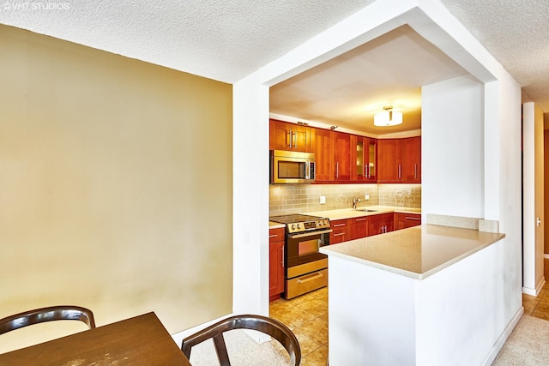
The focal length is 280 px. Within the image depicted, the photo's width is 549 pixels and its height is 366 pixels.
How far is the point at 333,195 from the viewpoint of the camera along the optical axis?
498 centimetres

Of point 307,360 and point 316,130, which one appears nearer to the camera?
point 307,360

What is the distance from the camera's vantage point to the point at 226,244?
2756 mm

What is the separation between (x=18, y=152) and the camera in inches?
70.9

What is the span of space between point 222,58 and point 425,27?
141 cm

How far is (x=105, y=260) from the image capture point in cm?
210

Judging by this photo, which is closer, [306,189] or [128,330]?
[128,330]

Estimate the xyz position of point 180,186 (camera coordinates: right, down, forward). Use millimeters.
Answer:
(-819, 30, 2467)

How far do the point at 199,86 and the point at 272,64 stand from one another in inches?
28.7

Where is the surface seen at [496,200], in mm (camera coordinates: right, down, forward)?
(1836, 142, 2342)

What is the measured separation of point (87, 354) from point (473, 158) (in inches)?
123

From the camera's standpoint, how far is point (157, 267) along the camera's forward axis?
2334 millimetres

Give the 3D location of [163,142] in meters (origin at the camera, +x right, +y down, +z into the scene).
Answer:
(-0.93, -0.34, 2.37)

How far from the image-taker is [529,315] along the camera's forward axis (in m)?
2.88

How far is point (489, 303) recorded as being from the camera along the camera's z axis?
213cm

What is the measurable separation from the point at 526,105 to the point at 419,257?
3190 mm

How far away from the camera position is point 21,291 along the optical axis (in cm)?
181

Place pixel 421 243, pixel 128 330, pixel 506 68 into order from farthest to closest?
pixel 506 68 > pixel 421 243 > pixel 128 330

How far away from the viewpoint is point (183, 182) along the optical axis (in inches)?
97.7

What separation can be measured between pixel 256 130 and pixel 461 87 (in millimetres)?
2006

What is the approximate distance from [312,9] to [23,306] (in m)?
2.56

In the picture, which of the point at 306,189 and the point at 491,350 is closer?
the point at 491,350

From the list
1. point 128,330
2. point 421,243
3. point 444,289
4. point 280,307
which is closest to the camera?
point 128,330
